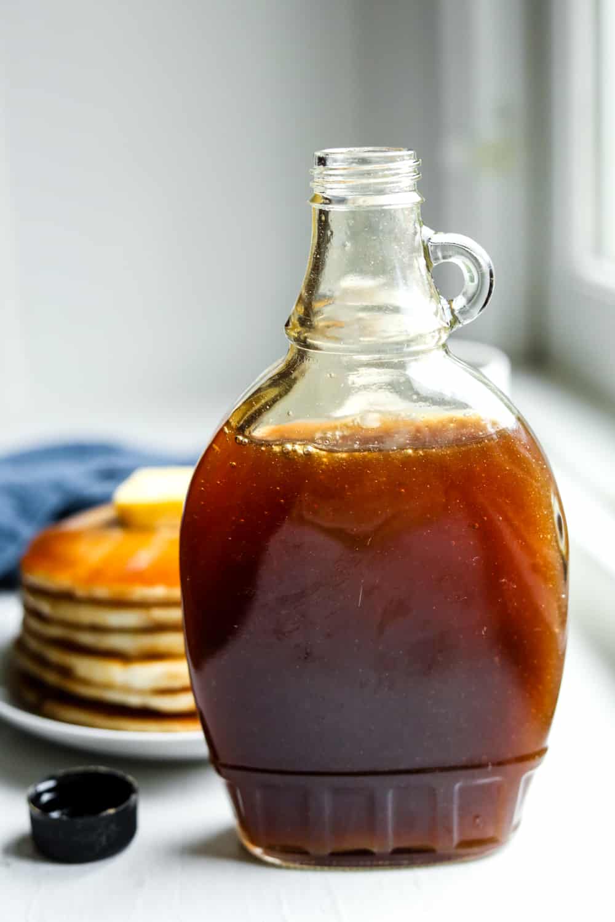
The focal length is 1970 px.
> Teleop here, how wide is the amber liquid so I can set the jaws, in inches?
Around 3.9 inches
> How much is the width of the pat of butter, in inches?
Around 1.1 inches
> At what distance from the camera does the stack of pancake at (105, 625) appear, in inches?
Around 24.1 inches
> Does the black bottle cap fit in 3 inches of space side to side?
Yes
